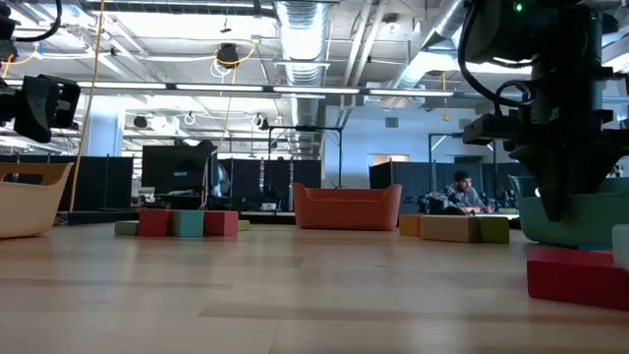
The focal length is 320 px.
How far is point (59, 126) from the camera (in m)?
0.36
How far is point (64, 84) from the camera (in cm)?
35.7
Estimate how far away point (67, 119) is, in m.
0.36
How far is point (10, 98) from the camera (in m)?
0.32
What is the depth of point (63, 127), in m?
0.36
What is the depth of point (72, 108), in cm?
36.1
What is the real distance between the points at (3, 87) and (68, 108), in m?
0.05
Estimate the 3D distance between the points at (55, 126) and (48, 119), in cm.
1.0
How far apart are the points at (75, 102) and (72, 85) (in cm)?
2.0
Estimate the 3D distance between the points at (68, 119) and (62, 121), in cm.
0.7
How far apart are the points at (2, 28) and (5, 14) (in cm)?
1.3
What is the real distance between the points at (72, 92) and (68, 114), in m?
0.03
